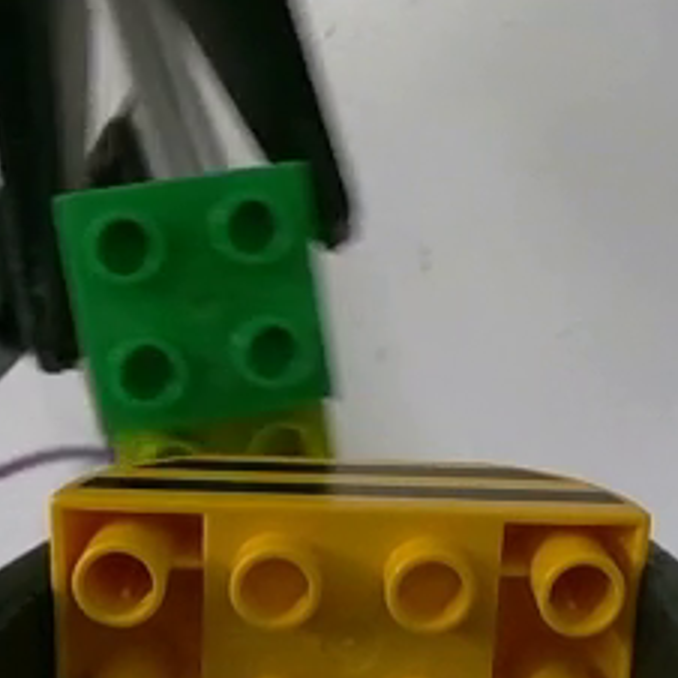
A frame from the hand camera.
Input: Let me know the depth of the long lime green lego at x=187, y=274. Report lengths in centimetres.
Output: It's about 14.9 cm away.
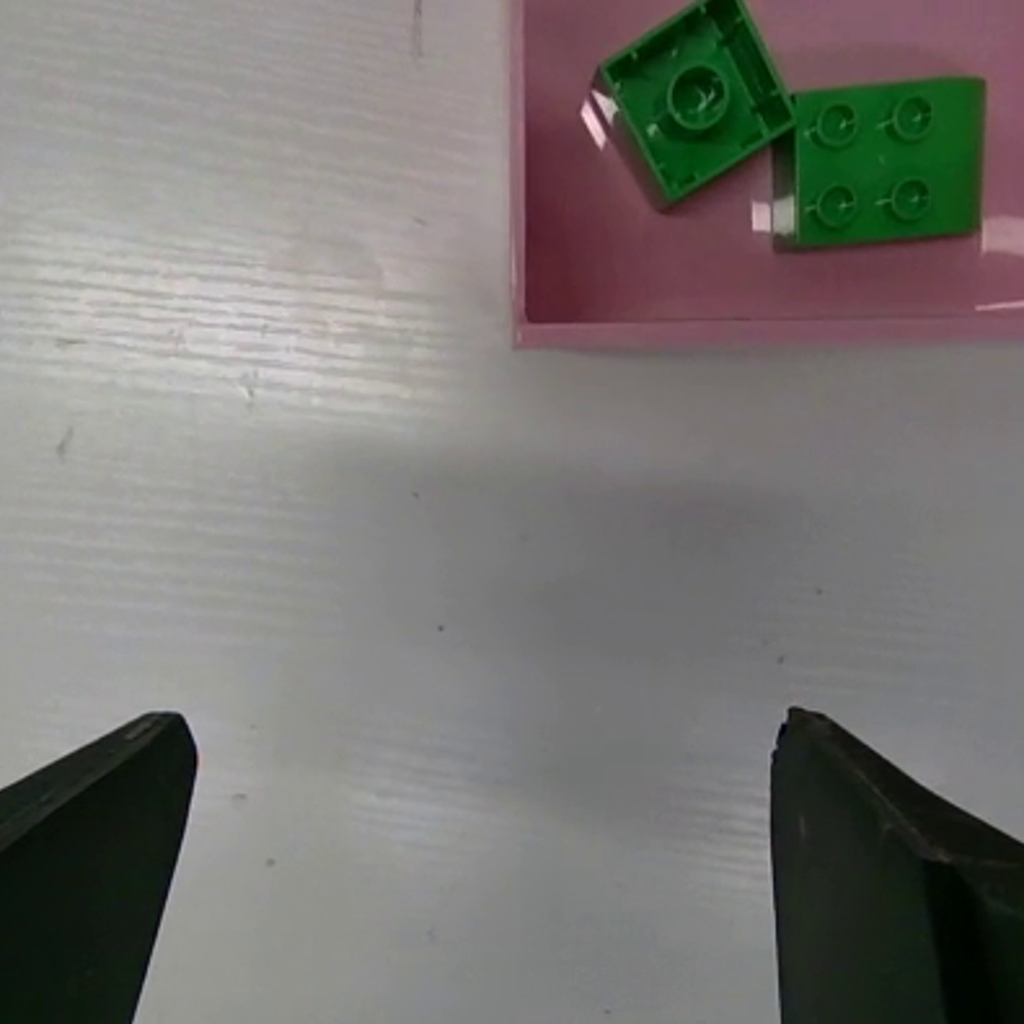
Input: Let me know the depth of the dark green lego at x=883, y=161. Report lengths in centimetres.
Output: It's about 21.8 cm away.
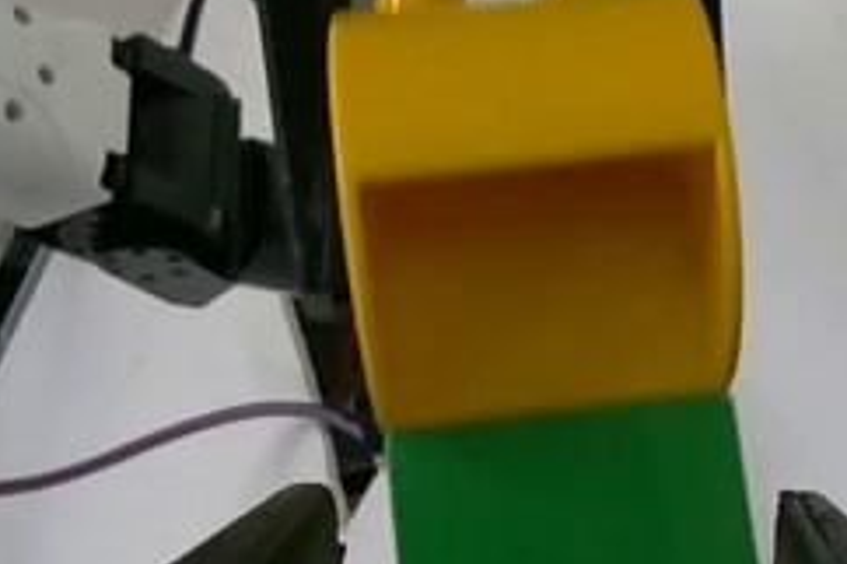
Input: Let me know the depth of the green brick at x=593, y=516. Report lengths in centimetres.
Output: It's about 12.0 cm away.
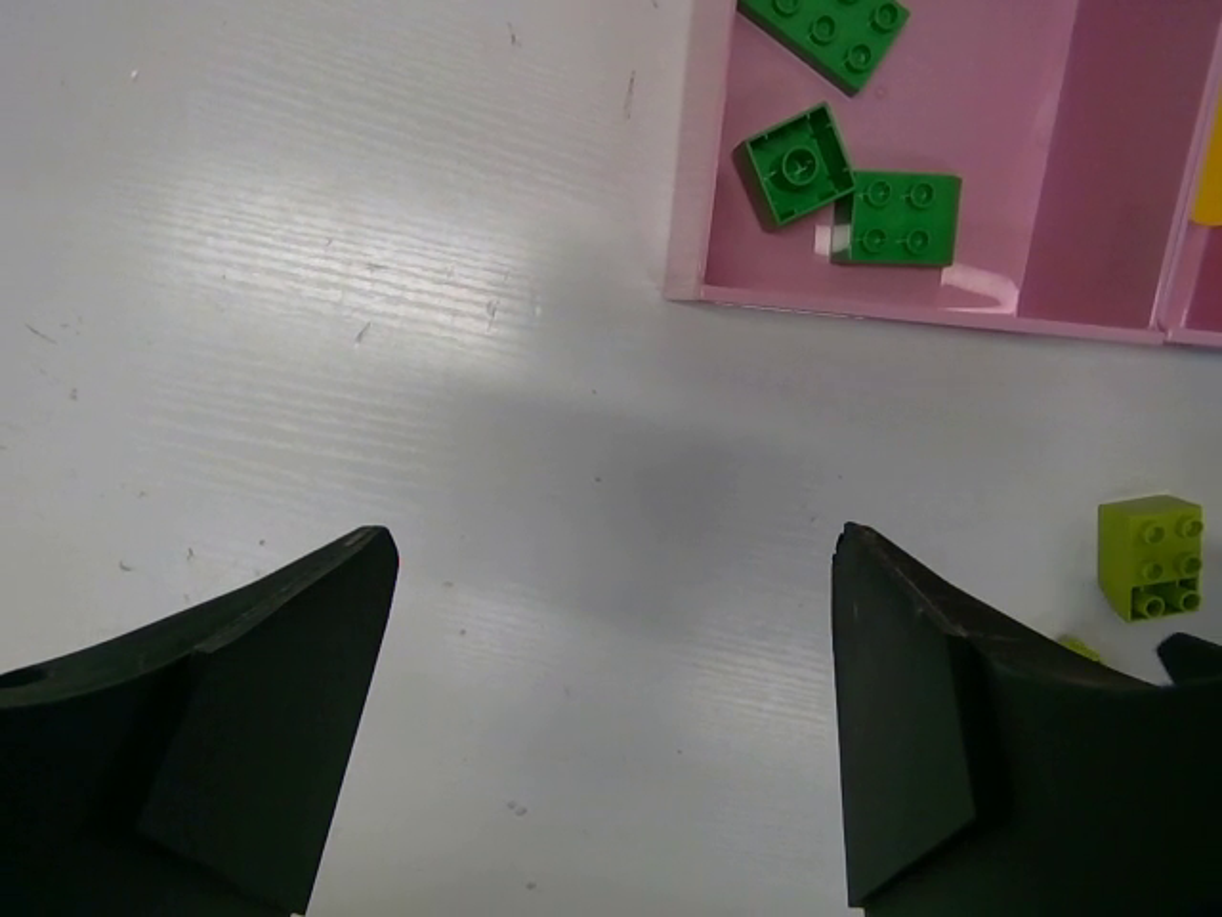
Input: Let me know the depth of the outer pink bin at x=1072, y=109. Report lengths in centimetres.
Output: It's about 27.7 cm away.
